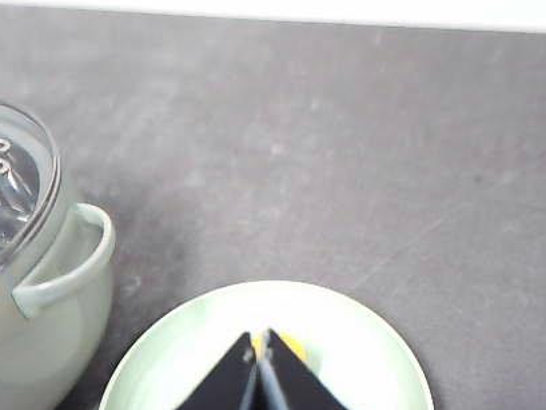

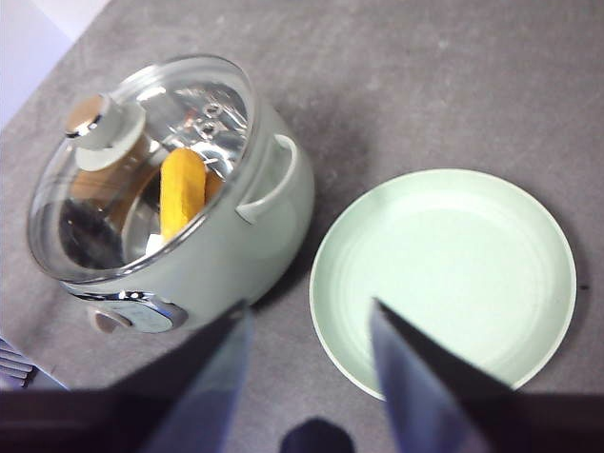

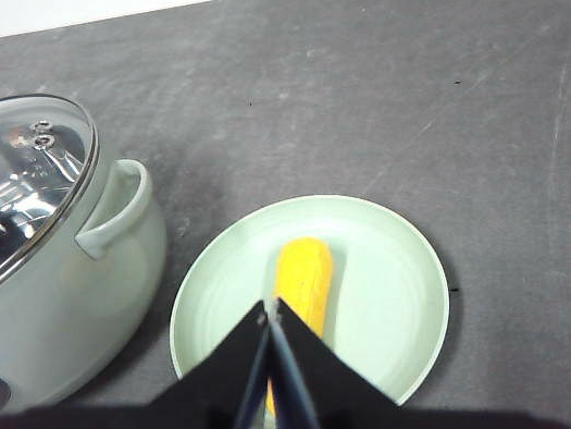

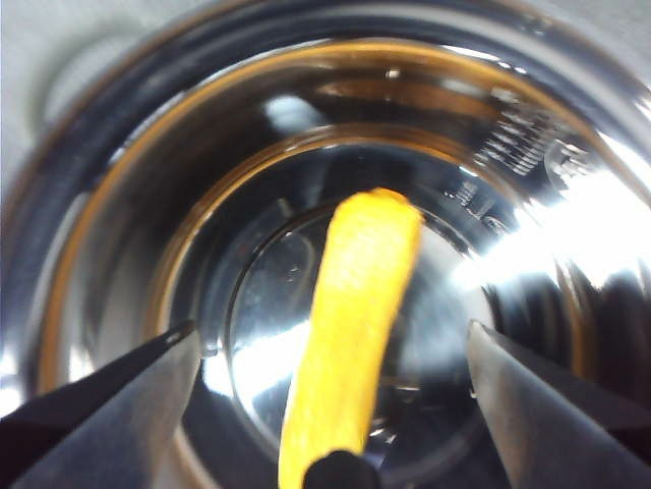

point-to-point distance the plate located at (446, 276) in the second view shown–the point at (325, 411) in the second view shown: 5.7 inches.
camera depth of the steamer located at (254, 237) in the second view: 13.7 inches.
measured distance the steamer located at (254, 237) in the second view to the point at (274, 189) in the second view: 2.1 inches.
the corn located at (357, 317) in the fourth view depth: 7.3 inches.
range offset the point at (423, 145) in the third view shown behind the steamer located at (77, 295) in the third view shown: 5.4 inches.
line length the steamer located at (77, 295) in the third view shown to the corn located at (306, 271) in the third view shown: 6.0 inches.
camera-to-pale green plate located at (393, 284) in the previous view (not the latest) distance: 14.2 inches.
